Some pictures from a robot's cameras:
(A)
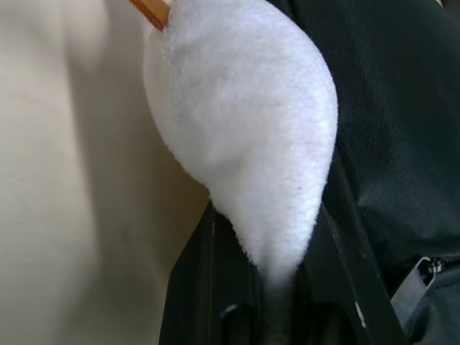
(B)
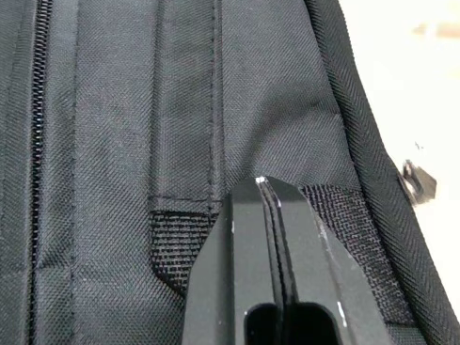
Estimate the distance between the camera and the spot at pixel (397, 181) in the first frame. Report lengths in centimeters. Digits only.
11.1

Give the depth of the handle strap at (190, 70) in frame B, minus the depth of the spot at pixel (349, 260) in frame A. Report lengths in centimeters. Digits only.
4.8

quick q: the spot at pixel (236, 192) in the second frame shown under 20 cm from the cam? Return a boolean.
True

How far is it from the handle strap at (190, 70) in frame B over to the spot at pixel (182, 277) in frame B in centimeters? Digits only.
6.1

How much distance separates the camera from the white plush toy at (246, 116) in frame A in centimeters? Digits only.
6.4

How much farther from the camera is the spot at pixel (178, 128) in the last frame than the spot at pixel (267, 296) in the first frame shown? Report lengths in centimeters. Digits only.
3.9

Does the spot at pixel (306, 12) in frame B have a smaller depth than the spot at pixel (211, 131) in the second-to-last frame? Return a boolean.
False

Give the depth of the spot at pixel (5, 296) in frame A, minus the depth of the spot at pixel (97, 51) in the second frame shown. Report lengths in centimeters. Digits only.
-3.2

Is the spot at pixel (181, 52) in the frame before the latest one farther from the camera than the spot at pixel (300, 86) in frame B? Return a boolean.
False

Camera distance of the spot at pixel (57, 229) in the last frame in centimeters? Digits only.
8.7

